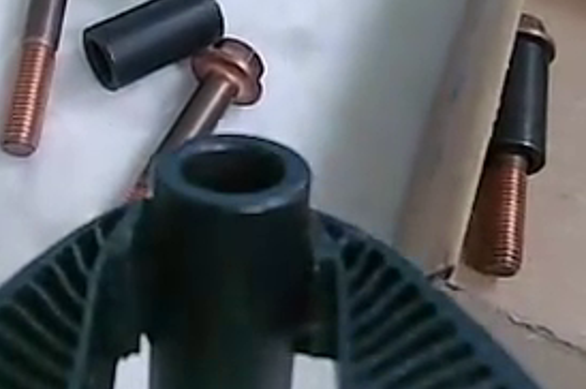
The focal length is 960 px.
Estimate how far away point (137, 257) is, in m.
0.124
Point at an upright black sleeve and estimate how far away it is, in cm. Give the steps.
Pixel: (229, 212)
Opposite edges: (142, 297), (308, 290)
Apparent size = √((308 - 142)² + (297 - 290)²) = 166 px
Real size ≈ 2.2 cm
Distance from the camera = focal length · real size / apparent size = 960 · 2.2 / 166 = 12.7 cm
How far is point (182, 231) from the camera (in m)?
0.119
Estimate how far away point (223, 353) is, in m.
0.123
